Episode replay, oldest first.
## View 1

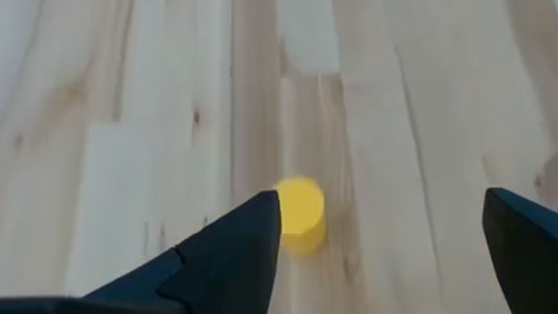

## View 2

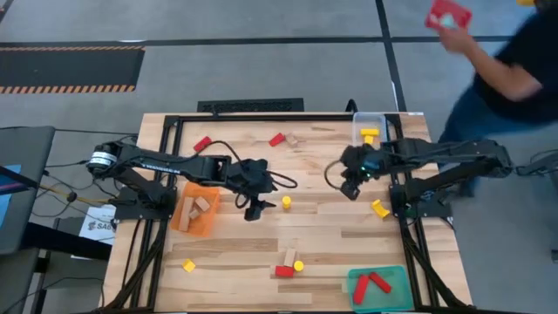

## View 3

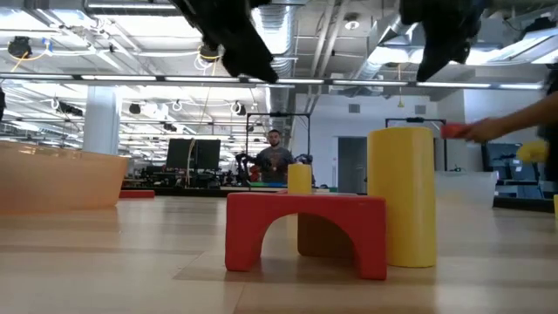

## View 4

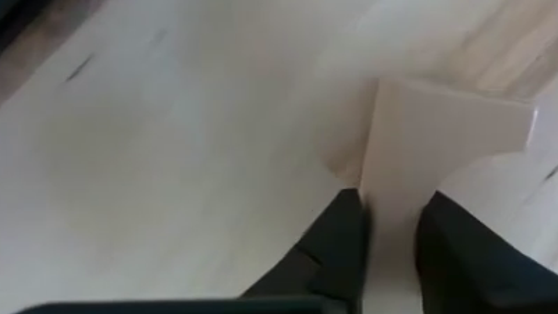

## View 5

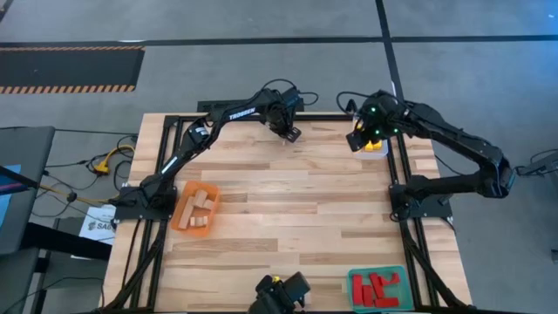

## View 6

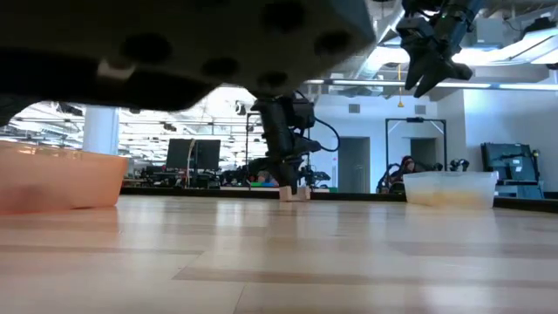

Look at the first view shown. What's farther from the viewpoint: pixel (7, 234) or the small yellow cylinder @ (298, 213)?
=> pixel (7, 234)
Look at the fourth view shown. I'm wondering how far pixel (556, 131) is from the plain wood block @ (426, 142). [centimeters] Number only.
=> 5
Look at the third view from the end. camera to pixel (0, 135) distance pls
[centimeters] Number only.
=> 11
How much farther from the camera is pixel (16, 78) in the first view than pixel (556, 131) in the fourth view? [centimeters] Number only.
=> 23
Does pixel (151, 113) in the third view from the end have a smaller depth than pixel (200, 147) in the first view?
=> yes
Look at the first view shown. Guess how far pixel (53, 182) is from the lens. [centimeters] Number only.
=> 31
